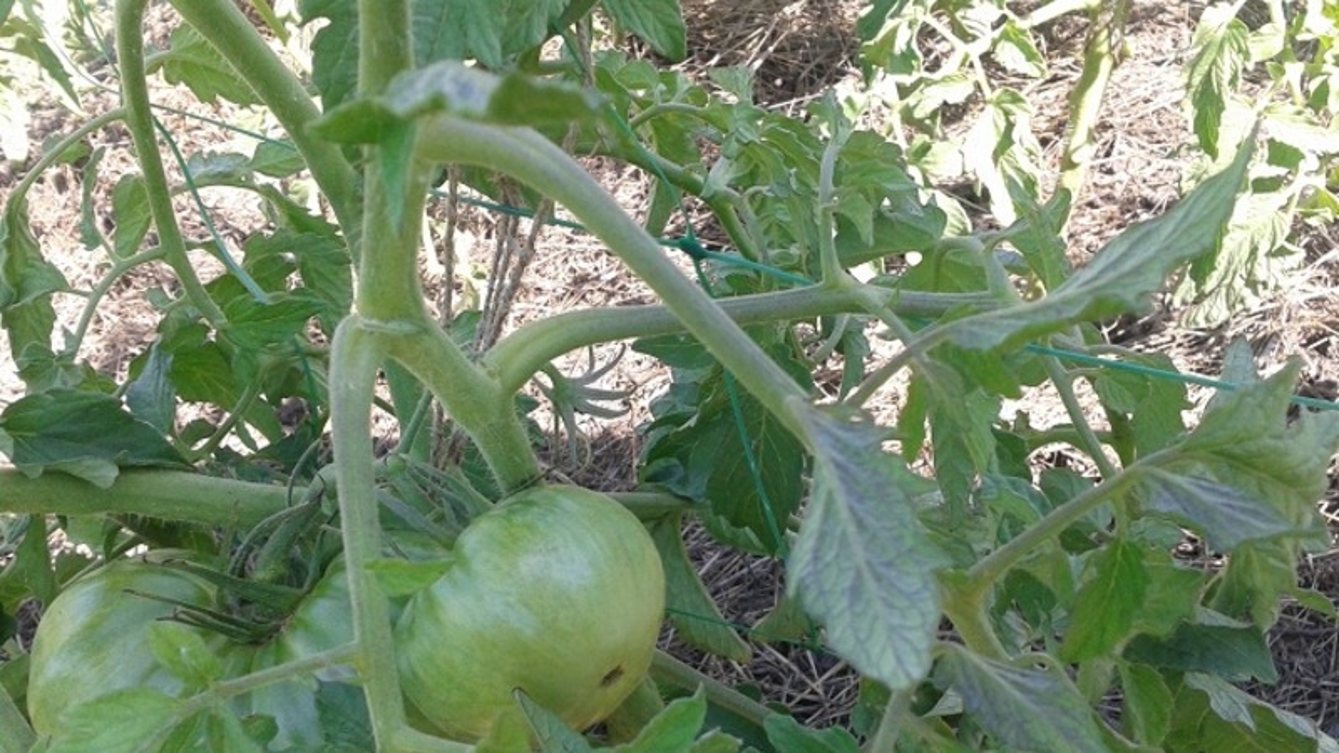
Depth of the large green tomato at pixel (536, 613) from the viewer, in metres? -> It's 0.630 metres away.
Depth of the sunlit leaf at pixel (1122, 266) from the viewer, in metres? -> It's 0.560 metres away.
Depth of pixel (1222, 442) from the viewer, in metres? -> It's 0.594 metres away.
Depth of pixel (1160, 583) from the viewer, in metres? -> It's 0.669 metres away.
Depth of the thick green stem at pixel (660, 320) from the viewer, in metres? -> It's 0.704 metres away.
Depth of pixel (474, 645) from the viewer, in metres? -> It's 0.630 metres away.
